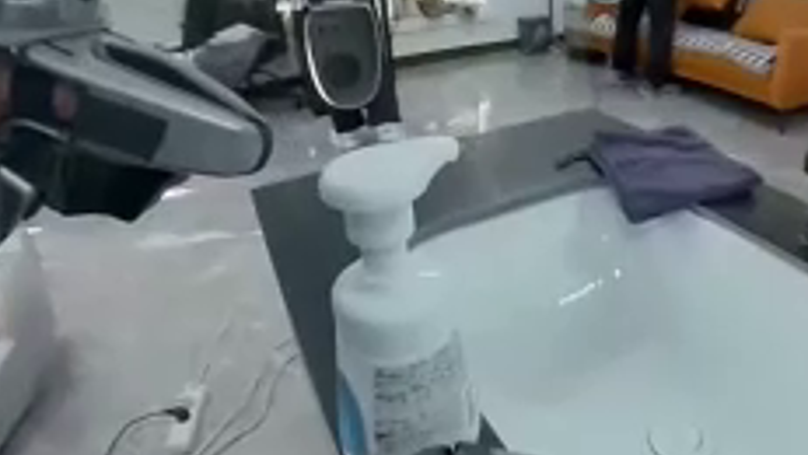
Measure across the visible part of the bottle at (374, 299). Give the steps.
Actual span ~ 4.1 cm
Endpoints: (332, 303), (440, 295)
Apparent span = sqrt((440 - 332)**2 + (303 - 295)**2) = 108 px
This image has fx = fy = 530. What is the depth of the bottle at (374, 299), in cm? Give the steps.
Depth = focal length * actual span / apparent span = 530 * 4.1 / 108 = 20.1 cm
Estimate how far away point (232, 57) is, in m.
3.158
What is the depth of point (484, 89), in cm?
333.3
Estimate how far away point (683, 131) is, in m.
0.598
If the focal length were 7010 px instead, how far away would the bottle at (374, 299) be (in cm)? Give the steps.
Depth = focal length * actual span / apparent span = 7010 * 4.1 / 108 = 266.1 cm
